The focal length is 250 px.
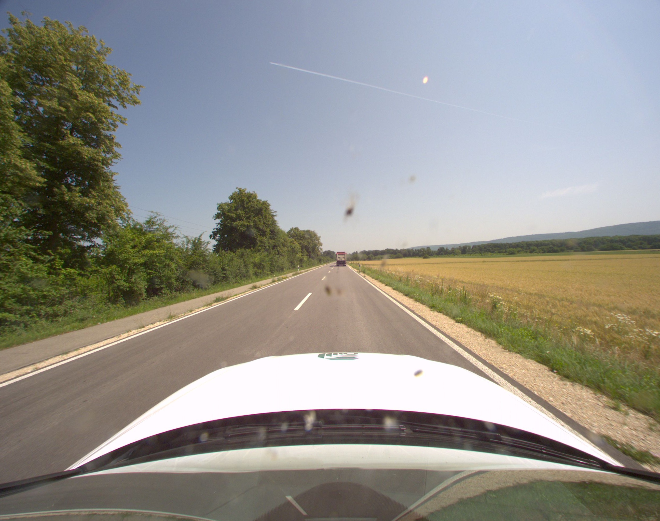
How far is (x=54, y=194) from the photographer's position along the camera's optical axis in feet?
36.1

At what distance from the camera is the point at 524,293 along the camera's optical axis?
924 cm

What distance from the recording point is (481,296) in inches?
356

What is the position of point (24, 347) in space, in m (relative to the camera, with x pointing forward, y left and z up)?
(6.08, 7.63, -2.14)

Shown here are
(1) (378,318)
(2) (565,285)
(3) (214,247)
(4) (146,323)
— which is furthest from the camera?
(3) (214,247)

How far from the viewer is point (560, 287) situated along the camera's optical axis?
11117 millimetres

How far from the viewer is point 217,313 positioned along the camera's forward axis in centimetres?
797

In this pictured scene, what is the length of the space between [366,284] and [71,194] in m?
14.9

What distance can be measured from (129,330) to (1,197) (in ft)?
26.3

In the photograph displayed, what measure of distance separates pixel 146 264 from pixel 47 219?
14.9ft

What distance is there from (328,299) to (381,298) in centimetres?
211

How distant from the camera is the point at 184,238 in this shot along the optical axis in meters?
17.3

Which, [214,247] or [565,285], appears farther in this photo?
[214,247]

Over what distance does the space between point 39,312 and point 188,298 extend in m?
5.57

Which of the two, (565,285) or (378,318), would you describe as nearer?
(378,318)

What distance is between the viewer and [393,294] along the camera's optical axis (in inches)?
449

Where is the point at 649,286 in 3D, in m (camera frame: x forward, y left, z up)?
(10.38, -13.22, -1.15)

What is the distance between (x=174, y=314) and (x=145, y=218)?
9892 mm

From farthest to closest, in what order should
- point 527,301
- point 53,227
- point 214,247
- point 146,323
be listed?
point 214,247
point 53,227
point 527,301
point 146,323

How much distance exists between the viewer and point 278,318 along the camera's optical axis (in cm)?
663

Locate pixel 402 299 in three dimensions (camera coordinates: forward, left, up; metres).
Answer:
(9.94, -2.75, -1.60)

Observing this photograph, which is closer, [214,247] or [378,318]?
[378,318]

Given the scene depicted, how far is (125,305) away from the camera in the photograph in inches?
432
